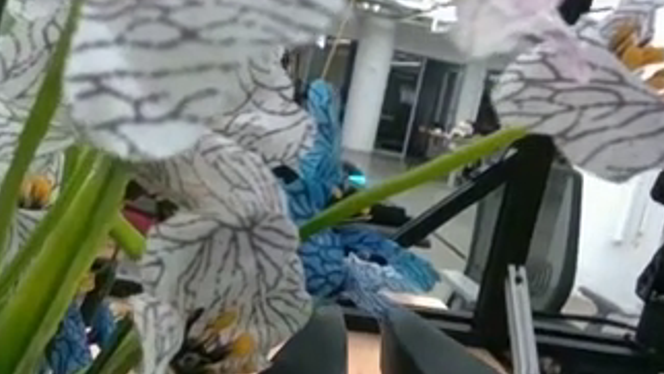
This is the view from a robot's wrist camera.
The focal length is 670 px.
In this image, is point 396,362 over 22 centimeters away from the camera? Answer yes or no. no
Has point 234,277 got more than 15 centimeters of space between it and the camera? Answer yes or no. no
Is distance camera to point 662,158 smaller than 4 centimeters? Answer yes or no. no
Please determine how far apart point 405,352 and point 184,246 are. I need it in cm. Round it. Estimated: 3 centimeters.
